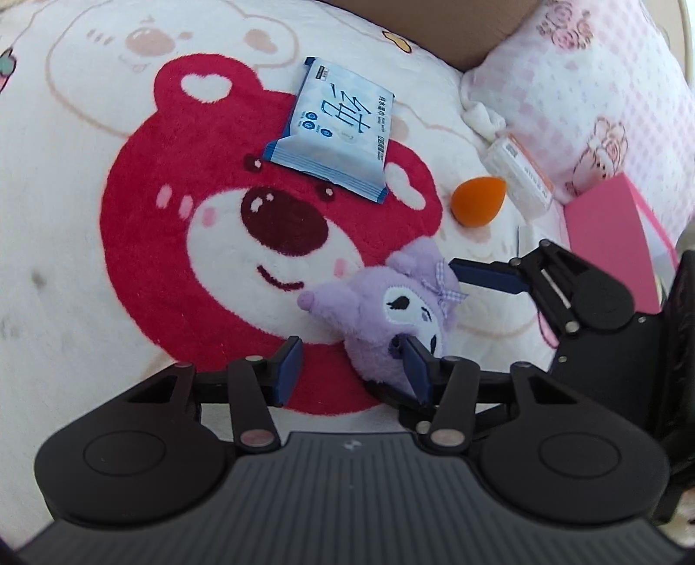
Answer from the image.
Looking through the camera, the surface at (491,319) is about 24.1 centimetres away.
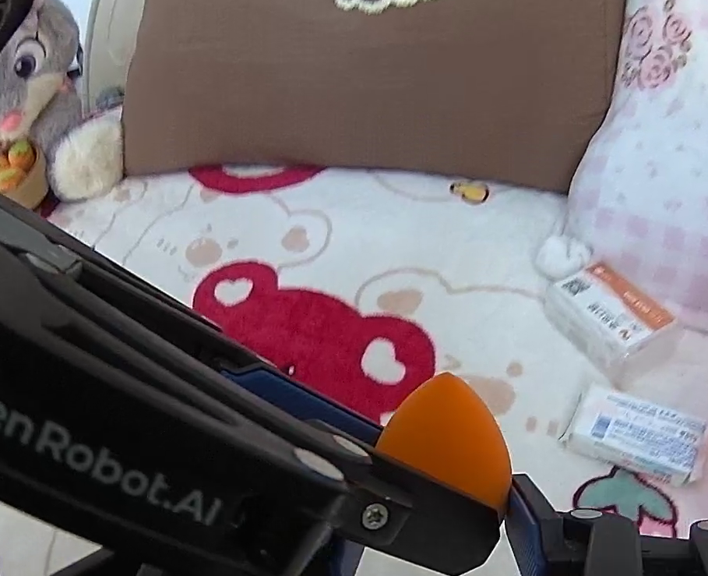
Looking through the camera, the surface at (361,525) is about 10.0 centimetres away.
